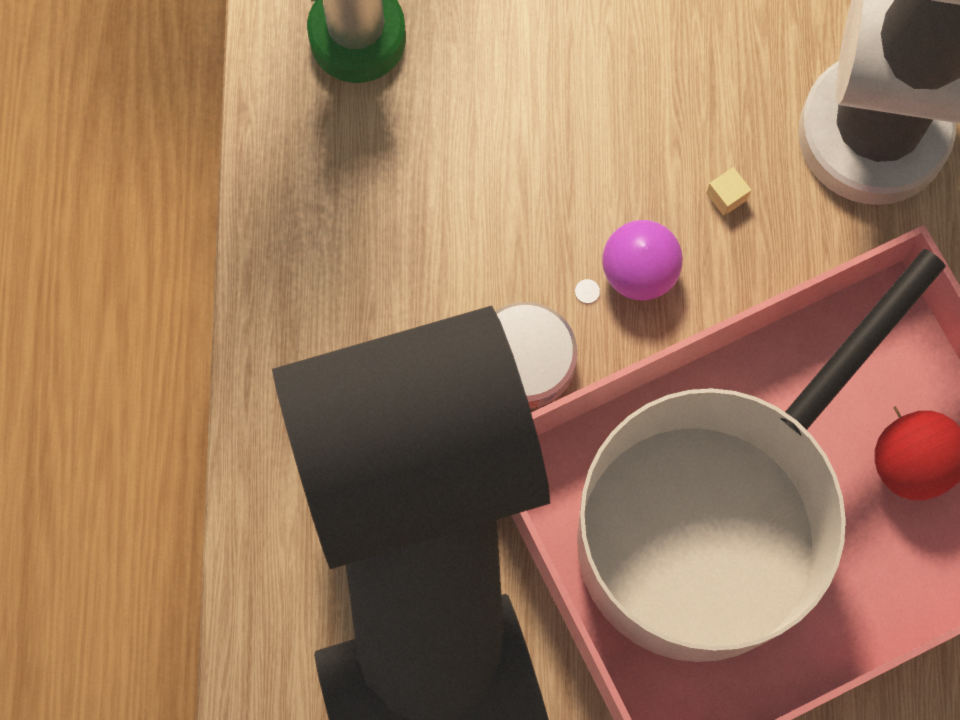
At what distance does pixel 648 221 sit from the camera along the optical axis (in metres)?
1.53

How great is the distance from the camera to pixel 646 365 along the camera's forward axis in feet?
4.84

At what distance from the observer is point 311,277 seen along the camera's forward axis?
1569 mm

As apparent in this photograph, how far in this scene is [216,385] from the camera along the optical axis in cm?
154.5

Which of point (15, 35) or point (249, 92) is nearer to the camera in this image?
point (249, 92)

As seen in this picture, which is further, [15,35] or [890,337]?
[15,35]

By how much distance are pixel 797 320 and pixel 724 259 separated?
8.1 cm

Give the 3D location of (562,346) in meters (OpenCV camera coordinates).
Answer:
(0.068, -0.011, 1.517)

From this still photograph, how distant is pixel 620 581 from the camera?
149.5 centimetres

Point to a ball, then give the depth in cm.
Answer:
[642,260], 150.5 cm

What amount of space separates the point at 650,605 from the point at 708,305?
0.854 feet

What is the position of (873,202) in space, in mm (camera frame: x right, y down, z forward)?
(335, -134, 1577)

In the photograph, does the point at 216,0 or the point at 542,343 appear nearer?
the point at 542,343

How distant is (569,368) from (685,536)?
166 millimetres

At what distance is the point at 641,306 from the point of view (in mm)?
1563

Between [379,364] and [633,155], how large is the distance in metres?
0.77

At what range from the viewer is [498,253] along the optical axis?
1.57m

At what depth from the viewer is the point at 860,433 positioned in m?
1.53

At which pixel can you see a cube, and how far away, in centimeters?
[728,191], 156.2 centimeters
